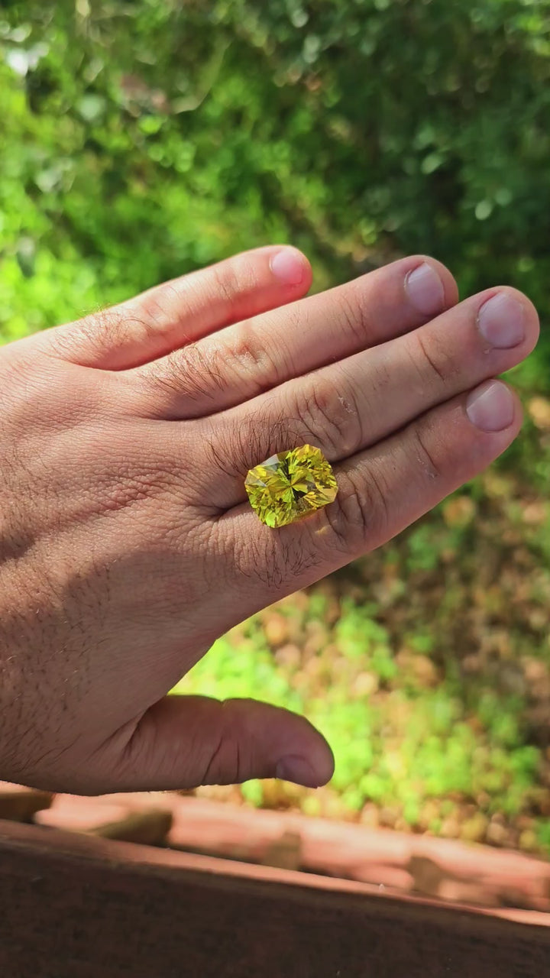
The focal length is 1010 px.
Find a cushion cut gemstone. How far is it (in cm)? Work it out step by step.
Position in the image: (291, 485)
Opposite edges: (250, 503), (330, 467)
Size in the image = √((330 − 250)² + (503 − 467)²) = 88 px
True size ≈ 1.9 cm
Depth = focal length × true size / size in the image = 1010 × 1.9 / 88 = 21.8 cm
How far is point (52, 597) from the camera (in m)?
0.230
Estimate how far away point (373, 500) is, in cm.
23.1
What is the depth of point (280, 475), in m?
0.224
